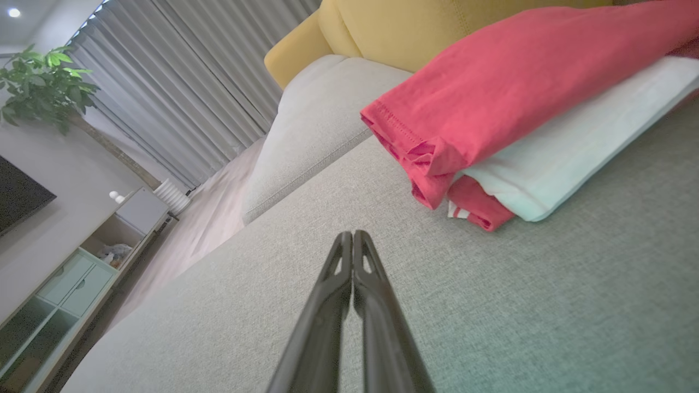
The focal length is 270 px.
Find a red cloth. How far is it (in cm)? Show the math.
Position in the image: (491, 214)
Edge pixels: (466, 218), (487, 195)
Span in the image = √((487 − 466)² + (218 − 195)²) = 31 px
Physical span ≈ 1.9 cm
Depth = focal length × physical span / span in the image = 270 × 1.9 / 31 = 16.5 cm
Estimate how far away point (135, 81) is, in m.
3.042
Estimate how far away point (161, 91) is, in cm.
314.3
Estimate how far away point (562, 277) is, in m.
0.131
